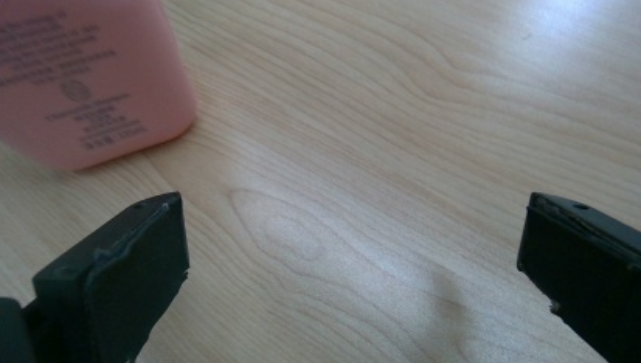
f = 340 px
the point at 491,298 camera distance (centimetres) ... 11.8
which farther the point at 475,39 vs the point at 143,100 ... point at 475,39
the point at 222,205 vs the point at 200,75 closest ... point at 222,205
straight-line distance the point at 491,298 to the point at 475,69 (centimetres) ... 11.3
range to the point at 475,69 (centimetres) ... 17.0
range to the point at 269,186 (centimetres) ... 13.8
